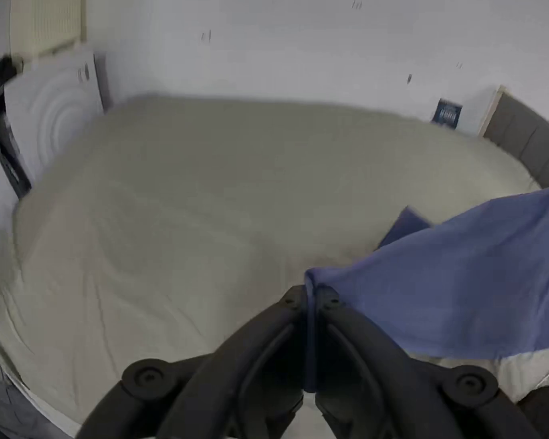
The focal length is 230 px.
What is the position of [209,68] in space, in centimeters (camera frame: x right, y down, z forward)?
(-32.9, -67.7, 87.2)

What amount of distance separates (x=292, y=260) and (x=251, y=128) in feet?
1.602

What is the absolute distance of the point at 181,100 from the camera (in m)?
0.876

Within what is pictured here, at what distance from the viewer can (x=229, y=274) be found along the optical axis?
0.355 meters

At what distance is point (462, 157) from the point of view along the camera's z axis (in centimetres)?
65.5

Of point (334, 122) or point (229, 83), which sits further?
point (229, 83)

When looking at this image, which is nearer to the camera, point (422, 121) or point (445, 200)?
point (445, 200)

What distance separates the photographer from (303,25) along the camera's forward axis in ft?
2.321

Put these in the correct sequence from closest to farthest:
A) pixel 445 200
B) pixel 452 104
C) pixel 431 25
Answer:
pixel 445 200
pixel 431 25
pixel 452 104

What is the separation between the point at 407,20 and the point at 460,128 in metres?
0.715

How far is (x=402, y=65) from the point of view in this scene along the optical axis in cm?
76.6

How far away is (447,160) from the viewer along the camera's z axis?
62.3cm

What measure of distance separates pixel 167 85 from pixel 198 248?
3.226ft

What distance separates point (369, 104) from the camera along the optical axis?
0.932 meters

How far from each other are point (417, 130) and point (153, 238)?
101.3 cm

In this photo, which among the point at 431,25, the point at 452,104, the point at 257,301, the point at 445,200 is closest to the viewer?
the point at 257,301

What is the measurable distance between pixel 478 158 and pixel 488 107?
0.552 meters

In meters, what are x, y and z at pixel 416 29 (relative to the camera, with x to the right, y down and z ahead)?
(0.600, -0.845, 0.624)

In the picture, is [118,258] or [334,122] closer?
[118,258]

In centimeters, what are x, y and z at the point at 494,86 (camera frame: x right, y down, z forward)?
(121.0, -72.9, 68.8)

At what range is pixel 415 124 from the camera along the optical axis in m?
0.838

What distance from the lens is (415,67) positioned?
0.760 metres

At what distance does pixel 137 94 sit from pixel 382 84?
126.8 cm
